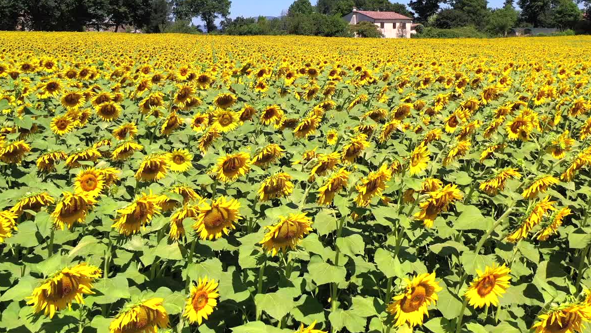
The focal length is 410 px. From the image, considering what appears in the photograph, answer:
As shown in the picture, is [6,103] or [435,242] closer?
[435,242]

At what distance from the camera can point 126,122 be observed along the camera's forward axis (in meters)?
4.19

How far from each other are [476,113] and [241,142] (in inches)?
150

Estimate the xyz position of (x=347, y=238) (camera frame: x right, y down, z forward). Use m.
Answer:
(0.29, 0.40, 2.30)

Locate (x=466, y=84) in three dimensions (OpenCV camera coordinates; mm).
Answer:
(3344, -1608, 7978)

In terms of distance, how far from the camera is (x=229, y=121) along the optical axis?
4071 millimetres

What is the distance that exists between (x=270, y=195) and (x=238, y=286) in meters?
0.60

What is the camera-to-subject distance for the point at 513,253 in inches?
99.8

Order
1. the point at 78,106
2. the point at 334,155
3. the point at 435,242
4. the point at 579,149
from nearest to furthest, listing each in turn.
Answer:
the point at 334,155, the point at 435,242, the point at 579,149, the point at 78,106

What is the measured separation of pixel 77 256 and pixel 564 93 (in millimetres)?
7865

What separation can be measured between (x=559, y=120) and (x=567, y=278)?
12.2ft

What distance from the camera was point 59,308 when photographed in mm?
1811

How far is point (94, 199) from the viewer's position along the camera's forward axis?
2.28 m

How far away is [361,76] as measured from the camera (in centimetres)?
743

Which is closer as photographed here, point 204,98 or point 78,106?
point 78,106

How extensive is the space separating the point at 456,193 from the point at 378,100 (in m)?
4.09

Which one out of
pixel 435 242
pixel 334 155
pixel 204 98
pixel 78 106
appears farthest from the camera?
pixel 204 98

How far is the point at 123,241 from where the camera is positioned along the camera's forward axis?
2347mm

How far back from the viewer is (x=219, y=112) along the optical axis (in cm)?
405

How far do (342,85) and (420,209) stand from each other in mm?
5069

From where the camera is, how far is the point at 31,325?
1817 millimetres

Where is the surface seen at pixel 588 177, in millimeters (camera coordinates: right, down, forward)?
(2948, 110, 4130)

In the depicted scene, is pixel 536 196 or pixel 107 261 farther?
pixel 536 196
